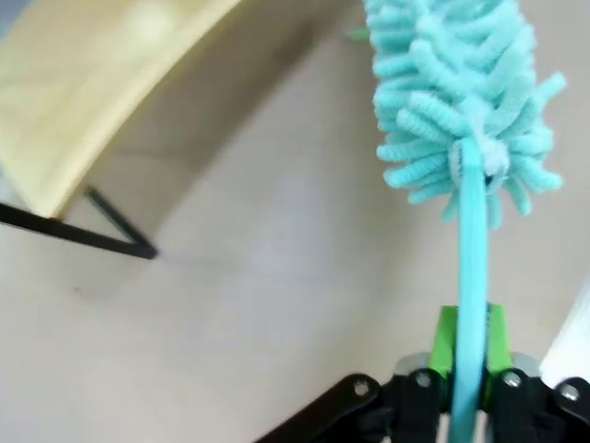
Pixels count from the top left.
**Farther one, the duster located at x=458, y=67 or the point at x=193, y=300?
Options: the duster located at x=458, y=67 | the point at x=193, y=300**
the point at x=193, y=300

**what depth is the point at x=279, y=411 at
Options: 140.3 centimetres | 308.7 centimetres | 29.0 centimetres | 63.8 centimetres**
29.0 centimetres

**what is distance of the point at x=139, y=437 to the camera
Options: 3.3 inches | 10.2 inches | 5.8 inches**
10.2 inches

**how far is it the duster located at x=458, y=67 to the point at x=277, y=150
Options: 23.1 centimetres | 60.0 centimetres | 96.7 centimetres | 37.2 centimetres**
23.1 centimetres

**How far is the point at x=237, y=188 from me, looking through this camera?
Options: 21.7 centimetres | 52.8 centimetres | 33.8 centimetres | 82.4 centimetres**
33.8 centimetres

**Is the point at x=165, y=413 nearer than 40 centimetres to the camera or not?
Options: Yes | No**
Yes

